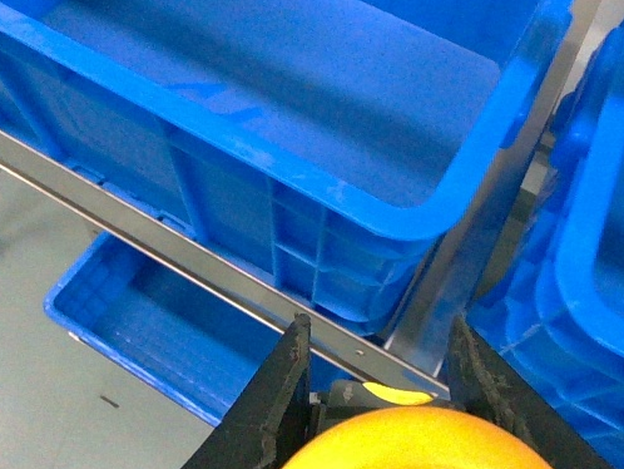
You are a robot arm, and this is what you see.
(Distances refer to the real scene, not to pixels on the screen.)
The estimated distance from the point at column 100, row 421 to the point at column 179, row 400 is thirty-six centimetres.
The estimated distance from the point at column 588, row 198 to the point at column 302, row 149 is twenty-six centimetres.
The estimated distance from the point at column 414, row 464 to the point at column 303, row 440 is three centimetres.
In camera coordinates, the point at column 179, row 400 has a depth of seventy-seven centimetres.
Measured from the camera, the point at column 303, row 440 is nine centimetres away.
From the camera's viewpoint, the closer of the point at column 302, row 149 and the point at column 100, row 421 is the point at column 302, row 149.
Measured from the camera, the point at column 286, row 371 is eight centimetres away.
